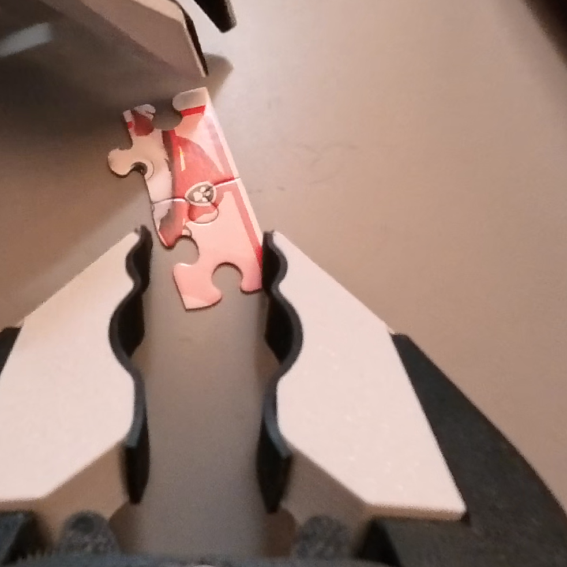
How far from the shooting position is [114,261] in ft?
0.36

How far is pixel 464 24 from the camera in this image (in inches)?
7.84

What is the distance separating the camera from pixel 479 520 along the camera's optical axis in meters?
0.07

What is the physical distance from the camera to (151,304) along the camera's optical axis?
148mm

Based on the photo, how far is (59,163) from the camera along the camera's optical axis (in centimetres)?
15.4

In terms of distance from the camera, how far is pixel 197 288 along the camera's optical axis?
0.497 feet

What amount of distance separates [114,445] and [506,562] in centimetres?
5.3

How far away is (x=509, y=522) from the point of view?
0.221 ft

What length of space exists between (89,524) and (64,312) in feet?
0.15

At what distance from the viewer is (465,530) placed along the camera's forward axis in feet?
0.22

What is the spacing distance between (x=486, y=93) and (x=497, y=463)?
159 millimetres

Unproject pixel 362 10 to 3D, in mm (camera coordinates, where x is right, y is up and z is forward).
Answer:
(29, 111, 193)

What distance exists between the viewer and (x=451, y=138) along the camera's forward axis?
18.4 cm

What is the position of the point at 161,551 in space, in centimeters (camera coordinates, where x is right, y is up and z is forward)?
(-3.7, -7.7, 13.1)

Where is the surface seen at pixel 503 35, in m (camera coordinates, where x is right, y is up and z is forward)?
(0.084, 0.099, 0.200)
